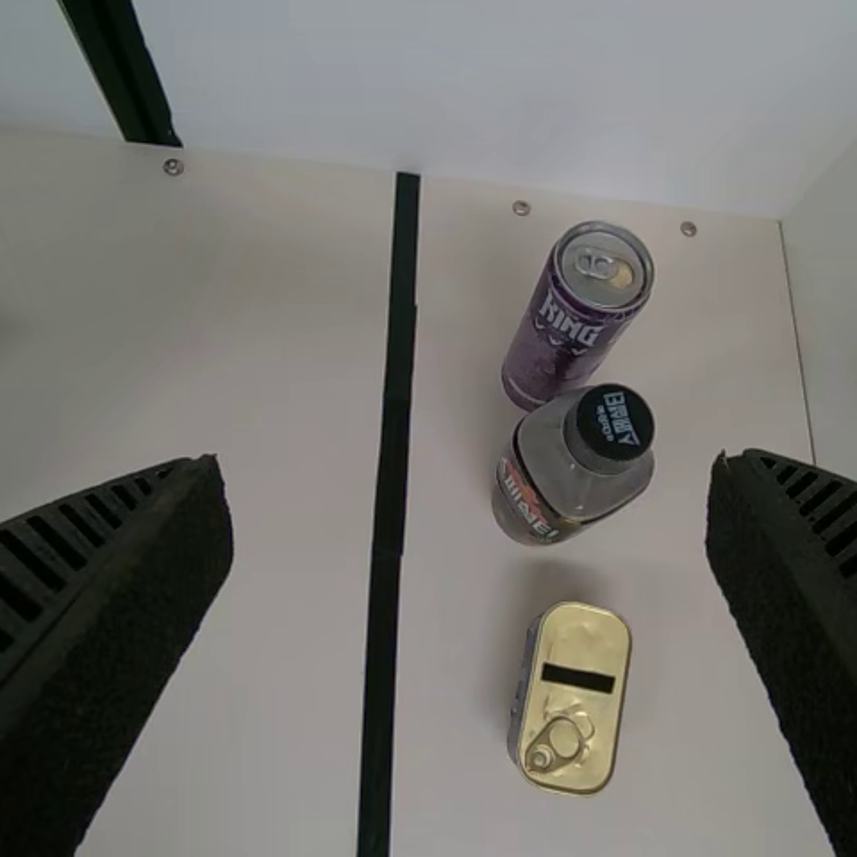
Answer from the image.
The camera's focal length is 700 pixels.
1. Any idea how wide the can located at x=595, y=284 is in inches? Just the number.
2.1
